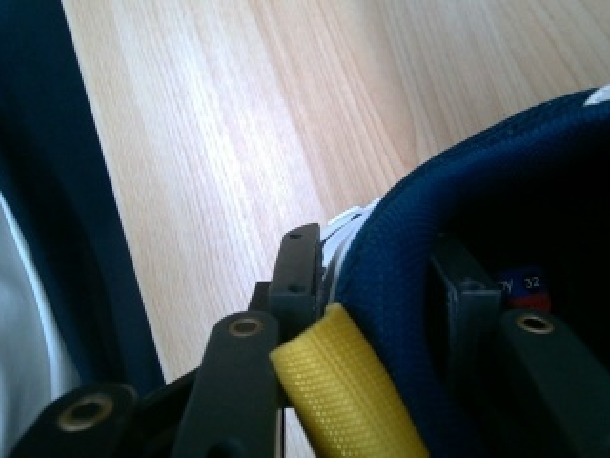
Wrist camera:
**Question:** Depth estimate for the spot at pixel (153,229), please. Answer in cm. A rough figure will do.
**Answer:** 18 centimeters

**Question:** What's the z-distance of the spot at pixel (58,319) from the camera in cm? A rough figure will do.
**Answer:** 23 centimeters

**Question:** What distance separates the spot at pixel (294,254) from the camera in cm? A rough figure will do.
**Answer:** 9 centimeters

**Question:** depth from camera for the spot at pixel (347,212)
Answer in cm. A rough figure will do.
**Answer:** 16 centimeters

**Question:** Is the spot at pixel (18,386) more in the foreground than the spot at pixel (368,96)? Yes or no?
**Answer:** no

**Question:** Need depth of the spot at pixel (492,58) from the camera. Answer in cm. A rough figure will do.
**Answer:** 16 centimeters

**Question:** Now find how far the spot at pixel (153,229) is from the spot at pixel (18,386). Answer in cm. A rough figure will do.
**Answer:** 10 centimeters

